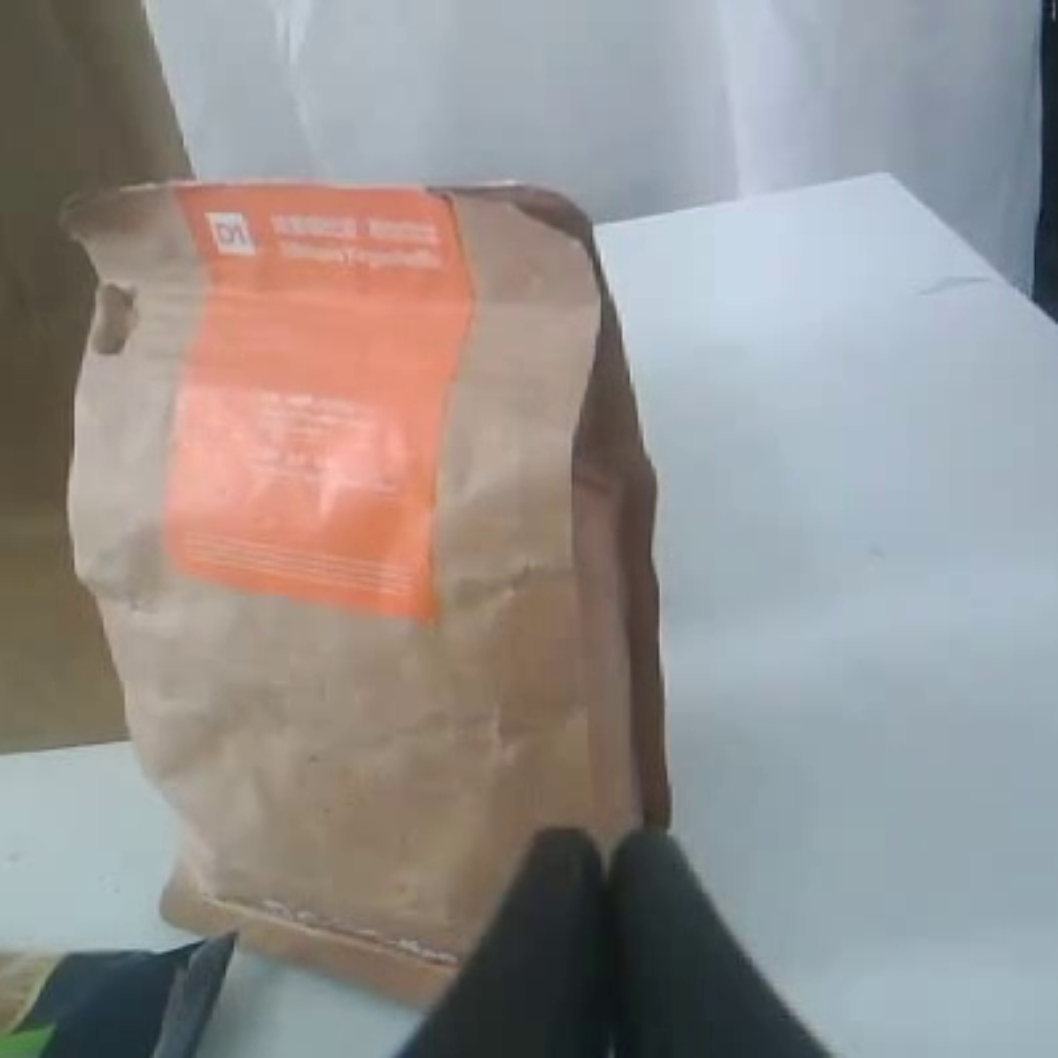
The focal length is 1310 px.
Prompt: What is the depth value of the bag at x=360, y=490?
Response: Around 26.6 cm.

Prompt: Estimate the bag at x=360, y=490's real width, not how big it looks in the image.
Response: 13.5 cm or so.

